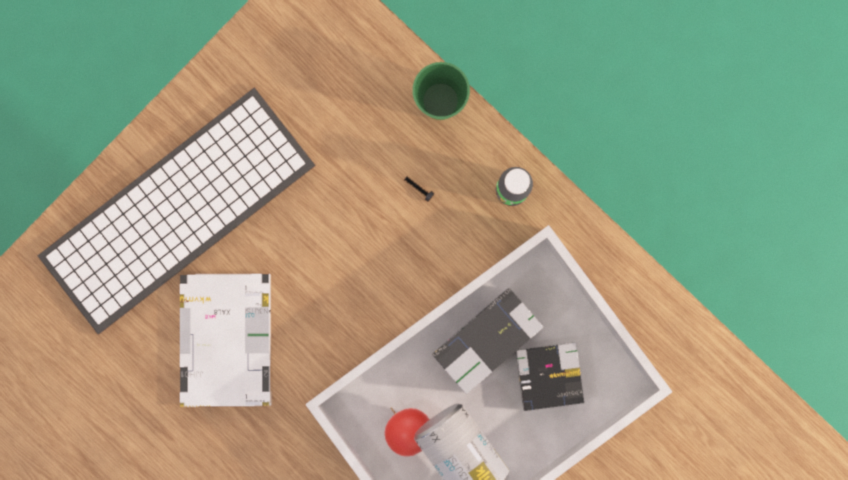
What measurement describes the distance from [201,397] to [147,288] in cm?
15.8

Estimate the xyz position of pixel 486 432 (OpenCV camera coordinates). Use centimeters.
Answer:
(8.1, 25.0, 206.8)

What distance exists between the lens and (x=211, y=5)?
9.045 feet

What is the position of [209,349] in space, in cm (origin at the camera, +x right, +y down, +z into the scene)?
(-27.8, 14.2, 206.2)

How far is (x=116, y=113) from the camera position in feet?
9.012

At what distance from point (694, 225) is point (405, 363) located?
2.768ft

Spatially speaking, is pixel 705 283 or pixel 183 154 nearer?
pixel 183 154

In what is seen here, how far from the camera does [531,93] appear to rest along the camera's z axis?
2.748m

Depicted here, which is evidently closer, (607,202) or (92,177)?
(92,177)

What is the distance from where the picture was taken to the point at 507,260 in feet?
6.587

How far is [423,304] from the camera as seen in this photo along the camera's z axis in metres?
2.080

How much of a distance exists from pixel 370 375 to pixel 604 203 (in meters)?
0.803

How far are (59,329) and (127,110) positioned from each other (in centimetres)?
75.1

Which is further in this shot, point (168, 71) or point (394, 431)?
point (168, 71)

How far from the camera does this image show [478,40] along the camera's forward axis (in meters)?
2.753

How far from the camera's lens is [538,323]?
2.006m

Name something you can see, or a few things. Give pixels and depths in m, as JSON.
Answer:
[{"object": "book", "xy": [225, 340], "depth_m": 2.063}]

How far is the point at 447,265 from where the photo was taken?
208.2 cm
